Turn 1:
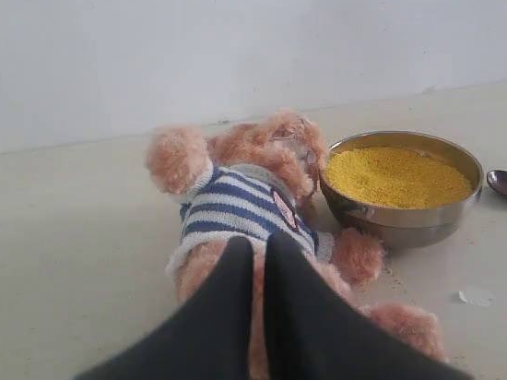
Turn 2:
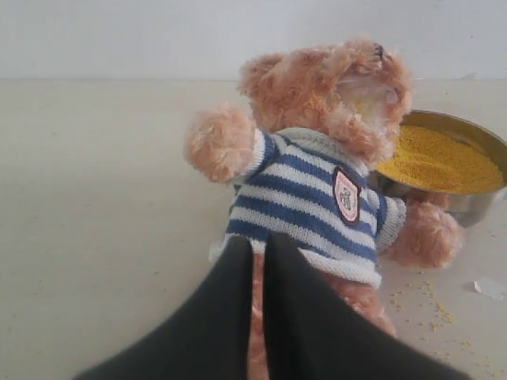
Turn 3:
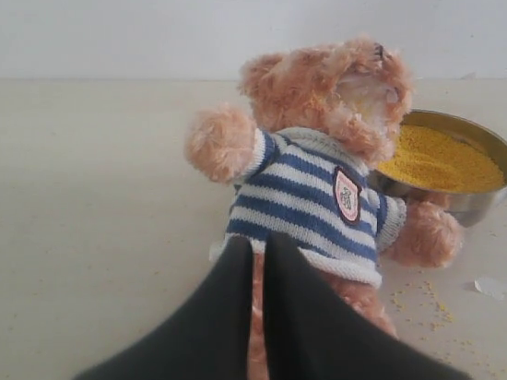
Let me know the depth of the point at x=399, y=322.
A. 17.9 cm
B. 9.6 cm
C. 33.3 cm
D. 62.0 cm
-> C. 33.3 cm
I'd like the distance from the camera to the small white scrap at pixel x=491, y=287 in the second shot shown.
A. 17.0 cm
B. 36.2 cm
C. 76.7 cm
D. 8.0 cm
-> B. 36.2 cm
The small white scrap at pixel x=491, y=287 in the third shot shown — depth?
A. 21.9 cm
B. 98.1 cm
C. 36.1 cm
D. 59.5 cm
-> C. 36.1 cm
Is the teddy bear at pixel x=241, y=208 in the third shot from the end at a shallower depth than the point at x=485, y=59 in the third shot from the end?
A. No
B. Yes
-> B. Yes
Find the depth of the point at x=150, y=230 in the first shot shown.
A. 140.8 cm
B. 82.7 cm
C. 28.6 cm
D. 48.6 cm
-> D. 48.6 cm
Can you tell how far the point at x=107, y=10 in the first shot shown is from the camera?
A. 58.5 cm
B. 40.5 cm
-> A. 58.5 cm
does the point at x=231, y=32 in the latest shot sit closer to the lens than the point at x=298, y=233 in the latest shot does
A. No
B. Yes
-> A. No
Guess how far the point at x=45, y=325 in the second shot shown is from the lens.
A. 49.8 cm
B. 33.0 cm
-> B. 33.0 cm
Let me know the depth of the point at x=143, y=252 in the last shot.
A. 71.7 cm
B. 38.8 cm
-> B. 38.8 cm
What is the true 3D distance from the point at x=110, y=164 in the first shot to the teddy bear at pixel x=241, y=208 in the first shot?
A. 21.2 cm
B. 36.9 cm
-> B. 36.9 cm
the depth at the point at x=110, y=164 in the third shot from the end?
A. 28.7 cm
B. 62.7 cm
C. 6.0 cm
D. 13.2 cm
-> B. 62.7 cm
